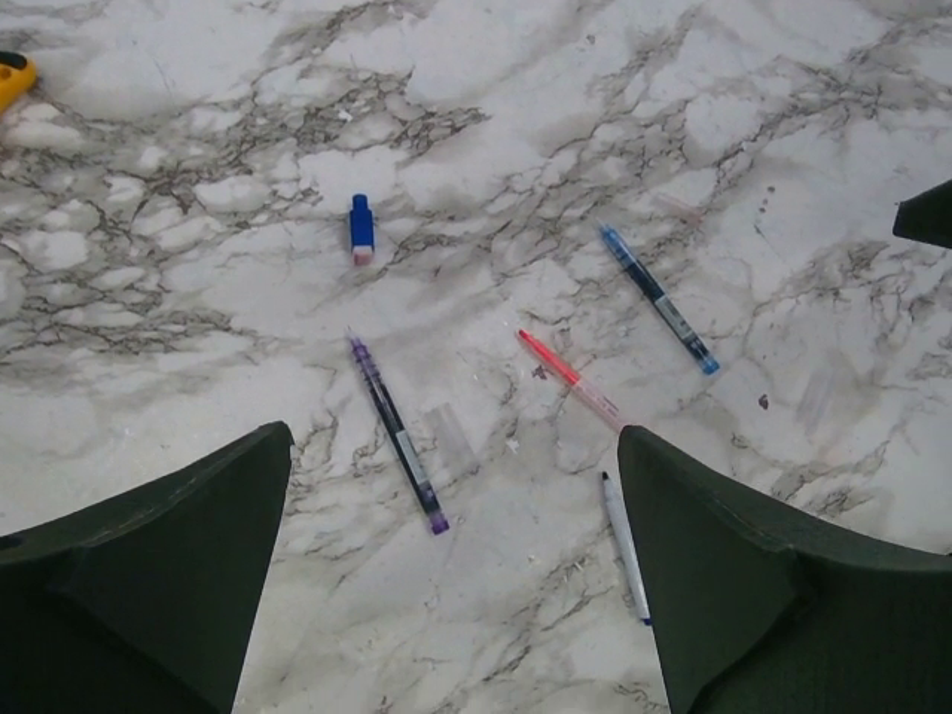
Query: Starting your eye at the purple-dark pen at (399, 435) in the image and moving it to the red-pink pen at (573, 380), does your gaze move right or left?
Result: right
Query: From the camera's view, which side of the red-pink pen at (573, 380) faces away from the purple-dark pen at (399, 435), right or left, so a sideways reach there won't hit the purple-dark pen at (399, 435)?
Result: right
